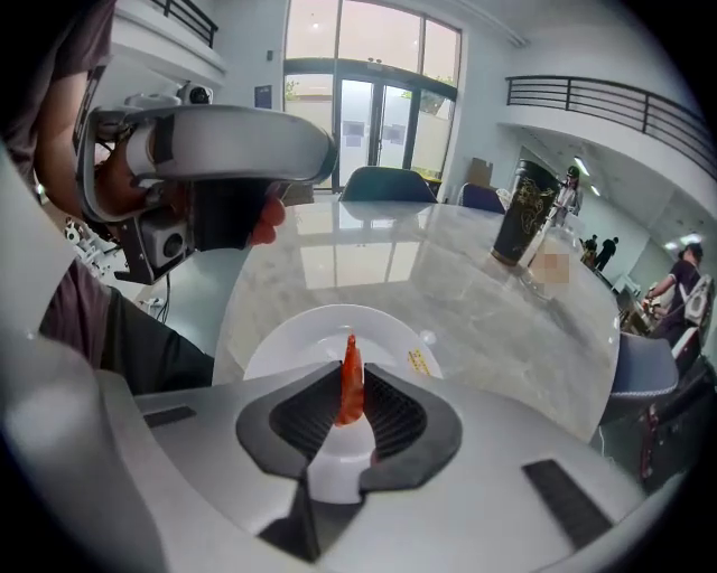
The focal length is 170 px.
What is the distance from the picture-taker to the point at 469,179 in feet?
10.196

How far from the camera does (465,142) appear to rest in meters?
2.611

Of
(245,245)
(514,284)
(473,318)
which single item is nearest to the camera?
(245,245)

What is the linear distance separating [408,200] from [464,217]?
19.5 cm

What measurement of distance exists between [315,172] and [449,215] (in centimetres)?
51.2

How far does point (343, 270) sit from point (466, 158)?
14.878 feet

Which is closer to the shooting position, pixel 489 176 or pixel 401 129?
pixel 401 129

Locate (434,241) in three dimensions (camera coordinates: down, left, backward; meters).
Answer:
(-0.081, -0.148, -0.303)

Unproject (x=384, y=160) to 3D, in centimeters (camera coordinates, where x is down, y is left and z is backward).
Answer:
(-256.0, -58.1, -304.4)

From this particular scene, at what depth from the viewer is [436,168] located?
3249mm

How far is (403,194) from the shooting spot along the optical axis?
0.535 m

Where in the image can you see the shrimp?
(350,378)

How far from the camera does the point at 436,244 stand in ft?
0.966

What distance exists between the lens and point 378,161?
9.975 ft

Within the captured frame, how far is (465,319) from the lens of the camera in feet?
0.544

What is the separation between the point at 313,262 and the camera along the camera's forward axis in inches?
9.30

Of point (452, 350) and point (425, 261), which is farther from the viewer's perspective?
point (425, 261)

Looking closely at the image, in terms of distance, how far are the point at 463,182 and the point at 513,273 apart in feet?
14.525
